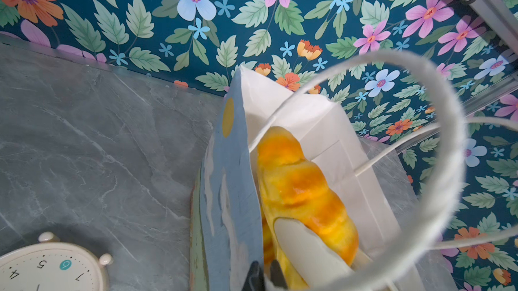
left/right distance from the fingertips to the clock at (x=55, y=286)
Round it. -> 24 centimetres to the left to line up with the clock at (x=55, y=286).
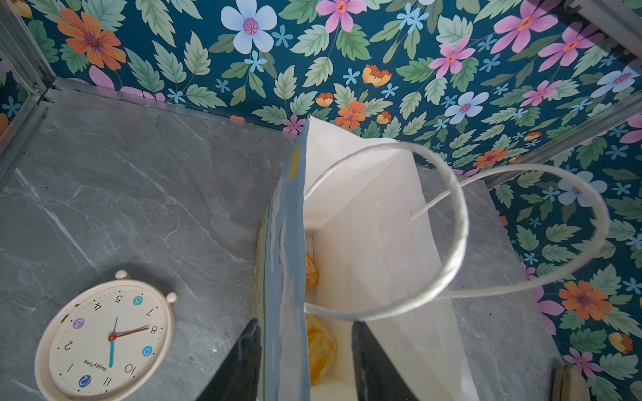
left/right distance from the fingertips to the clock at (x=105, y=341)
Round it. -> 24 centimetres to the left to line up with the clock at (x=105, y=341).
